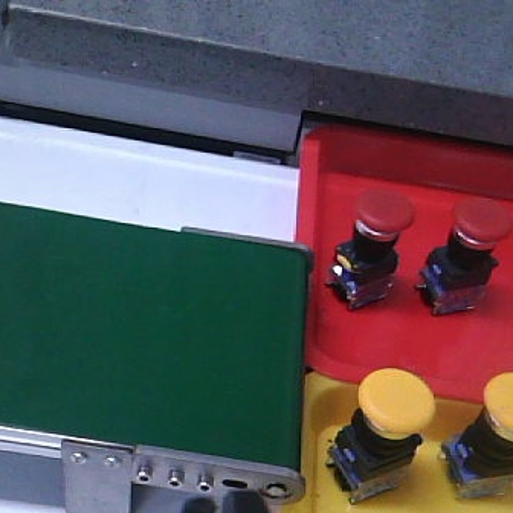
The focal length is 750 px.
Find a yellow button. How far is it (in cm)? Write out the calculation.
Location: (397, 403)
Opposite edges: (363, 413), (430, 390)
Span in the image = √((430 − 363)² + (413 − 390)²) = 71 px
Physical span ≈ 3.6 cm
Distance from the camera = focal length × physical span / span in the image = 750 × 3.6 / 71 = 38.0 cm
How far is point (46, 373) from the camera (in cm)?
36.2
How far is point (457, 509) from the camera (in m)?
0.414
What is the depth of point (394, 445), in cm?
37.3
